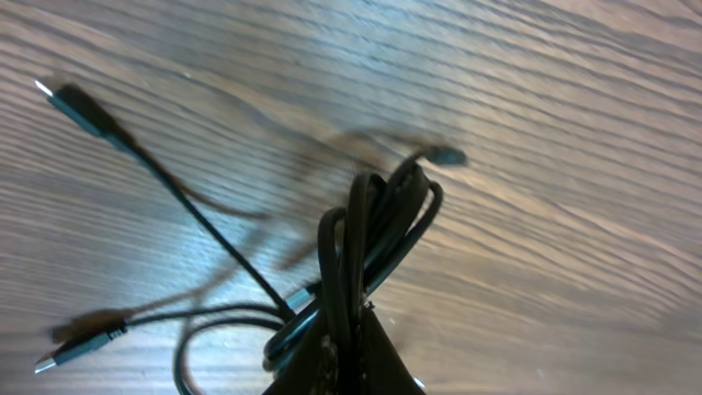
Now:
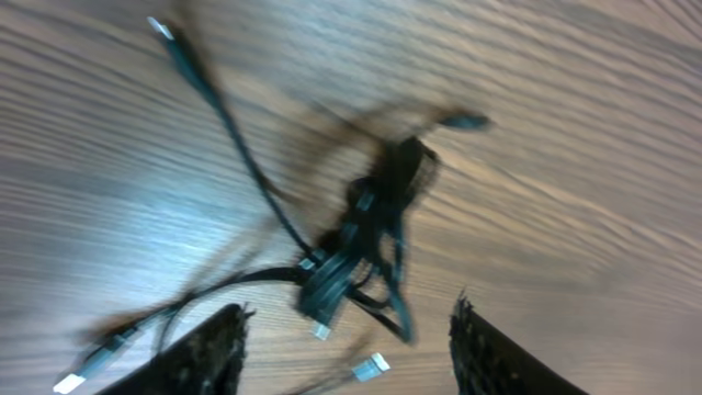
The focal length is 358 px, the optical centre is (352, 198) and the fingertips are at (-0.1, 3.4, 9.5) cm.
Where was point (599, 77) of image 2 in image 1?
[659, 106]
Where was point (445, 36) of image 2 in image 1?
[492, 67]
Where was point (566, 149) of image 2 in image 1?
[623, 181]
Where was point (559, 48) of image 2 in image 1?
[613, 78]
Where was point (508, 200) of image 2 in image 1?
[559, 233]
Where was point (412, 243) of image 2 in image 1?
[456, 274]
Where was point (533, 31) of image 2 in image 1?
[585, 61]
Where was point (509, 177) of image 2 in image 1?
[559, 208]
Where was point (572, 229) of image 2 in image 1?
[630, 266]
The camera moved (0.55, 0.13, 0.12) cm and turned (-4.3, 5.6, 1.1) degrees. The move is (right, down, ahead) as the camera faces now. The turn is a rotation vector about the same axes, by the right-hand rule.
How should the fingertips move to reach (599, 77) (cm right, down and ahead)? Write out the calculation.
Match in image 1: (659, 106)
Lens distortion: small
Without the rotation = (659, 106) rotated by (4.3, -5.6, -1.1) degrees = (607, 79)
Disparity in x = 607 - 599 = 8 px, too small to triangulate
Depth by eye ≈ 22.4 cm
Right of the camera ≈ 15.7 cm
Down from the camera ≈ -7.7 cm
Offset = (right, down, depth) - fingertips = (15.7, -7.7, 22.4) - (-0.1, 3.4, 9.5) = (15.8, -11.1, 12.9) cm
Is that point where the fingertips would close? no
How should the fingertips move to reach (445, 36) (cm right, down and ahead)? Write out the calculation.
Match in image 1: (492, 67)
Lens distortion: small
Without the rotation = (492, 67) rotated by (4.3, -5.6, -1.1) degrees = (454, 38)
Disparity in x = 454 - 445 = 9 px, too small to triangulate
Depth by eye ≈ 18.7 cm
Right of the camera = (x - centre x) × depth / focal length = (445 - 352) × 18.7 / 358 = 4.9 cm
Down from the camera = (y - centre y) × depth / focal length = (36 - 198) × 18.7 / 358 = -8.5 cm
Offset = (right, down, depth) - fingertips = (4.9, -8.5, 18.7) - (-0.1, 3.4, 9.5) = (5.0, -11.9, 9.2) cm
Is that point where the fingertips would close? no
